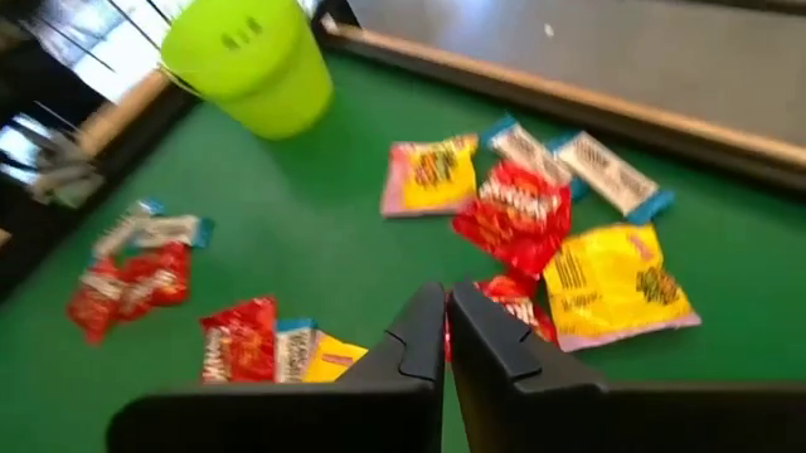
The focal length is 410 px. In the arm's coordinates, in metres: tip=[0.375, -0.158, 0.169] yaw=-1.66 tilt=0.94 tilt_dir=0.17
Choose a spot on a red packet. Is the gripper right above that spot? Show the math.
Red packet: at (513, 220)
Going straight down, the gripper lands at: (522, 394)
Error right in the image ≈ 0.011 m (measured in the arm's xy plane; from this camera angle, the point appears left of the landing spot)
Error up in the image ≈ 0.116 m
Image right, in the arm's axes = (cos(yaw), sin(yaw)) = (cos(-1.66), sin(-1.66)) = (-0.089, -0.996)
Image up, in the arm's axes = (-sin(yaw), cos(yaw)) = (0.996, -0.089)
Move = error right * image right + error up * image up = 0.011 * (-0.089, -0.996) + 0.116 * (0.996, -0.089) = (0.115, -0.021) m
Target = tip + move = (0.375, -0.158) + (0.115, -0.021) = (0.490, -0.179) m
Length of the move = sqrt(0.115^2 + (-0.021)^2) = 0.117 m
Lined up (within 0.02 m)? 0.117 >= 0.02, so no
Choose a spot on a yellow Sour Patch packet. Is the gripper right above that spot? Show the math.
Yellow Sour Patch packet: at (617, 300)
Going straight down, the gripper lands at: (522, 394)
Error right in the image ≈ 0.067 m
Error up in the image ≈ 0.051 m
Image right, in the arm's axes = (cos(yaw), sin(yaw)) = (cos(-1.66), sin(-1.66)) = (-0.089, -0.996)
Image up, in the arm's axes = (-sin(yaw), cos(yaw)) = (0.996, -0.089)
Move = error right * image right + error up * image up = 0.067 * (-0.089, -0.996) + 0.051 * (0.996, -0.089) = (0.045, -0.071) m
Target = tip + move = (0.375, -0.158) + (0.045, -0.071) = (0.420, -0.229) m
Length of the move = sqrt(0.045^2 + (-0.071)^2) = 0.084 m
Lined up (within 0.02 m)? 0.084 >= 0.02, so no
